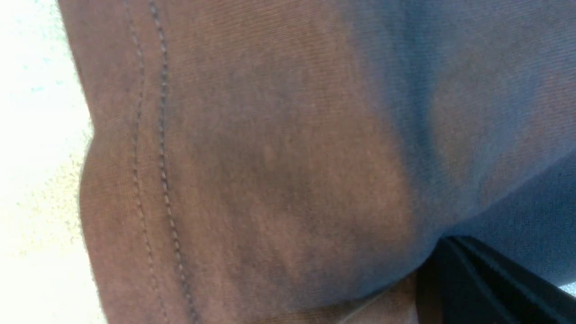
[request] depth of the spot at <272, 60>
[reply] Its depth is about 10.1 cm.
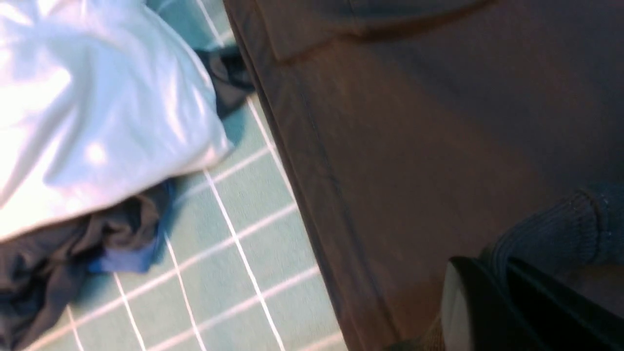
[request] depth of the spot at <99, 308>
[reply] Its depth is about 30.4 cm.
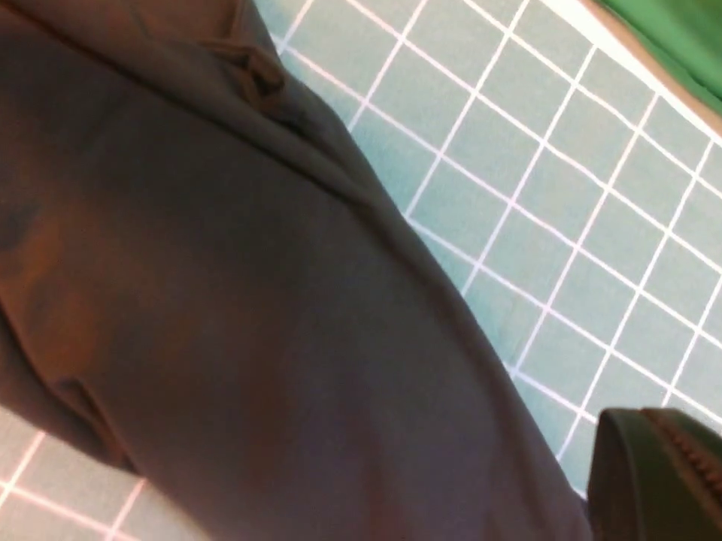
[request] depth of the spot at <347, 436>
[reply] Its depth is about 34.6 cm.
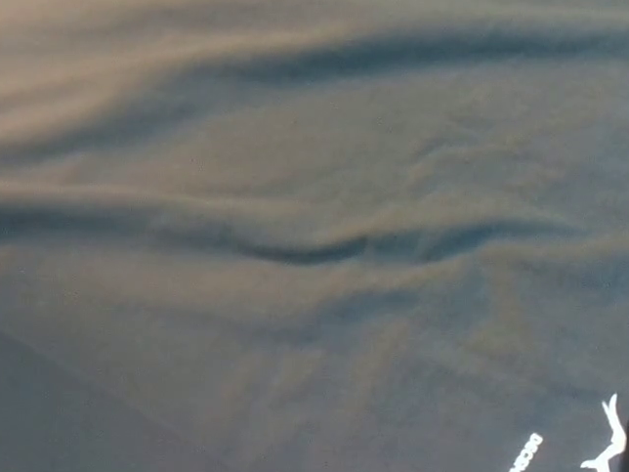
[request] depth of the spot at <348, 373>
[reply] Its depth is about 35.7 cm.
